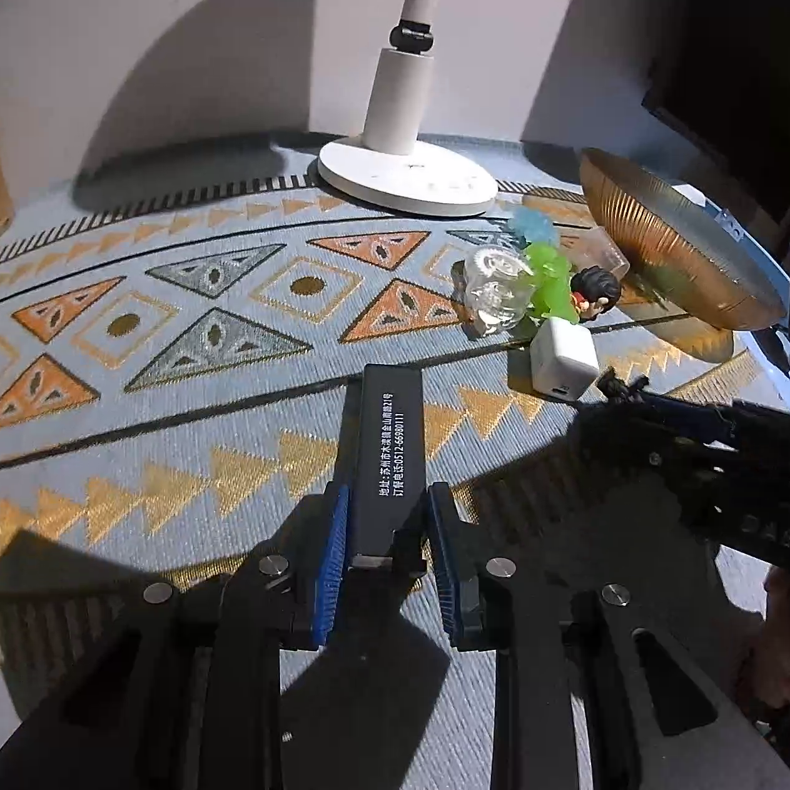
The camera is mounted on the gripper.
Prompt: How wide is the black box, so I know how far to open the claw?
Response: 2.3 centimeters

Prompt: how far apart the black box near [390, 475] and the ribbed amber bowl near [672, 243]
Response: 25.6 centimeters

